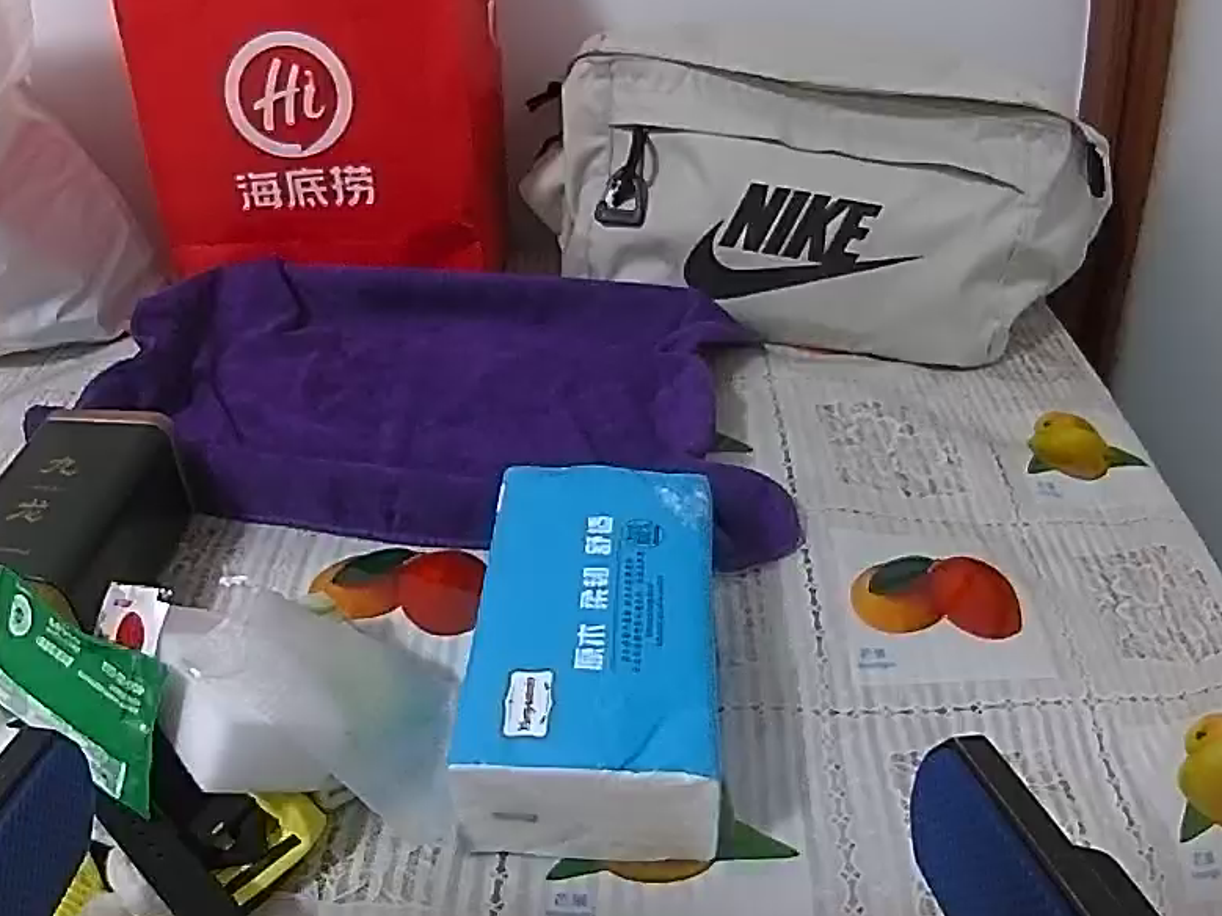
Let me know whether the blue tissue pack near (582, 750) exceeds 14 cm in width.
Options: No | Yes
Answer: No
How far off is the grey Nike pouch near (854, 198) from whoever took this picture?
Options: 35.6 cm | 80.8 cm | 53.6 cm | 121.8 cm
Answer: 53.6 cm
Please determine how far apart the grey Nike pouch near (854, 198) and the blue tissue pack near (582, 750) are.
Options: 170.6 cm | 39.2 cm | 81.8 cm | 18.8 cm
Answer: 39.2 cm
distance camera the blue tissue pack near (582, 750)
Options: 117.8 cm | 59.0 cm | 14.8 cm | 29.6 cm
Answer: 29.6 cm
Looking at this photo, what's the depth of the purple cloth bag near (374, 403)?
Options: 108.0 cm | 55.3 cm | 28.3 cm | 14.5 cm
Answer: 55.3 cm
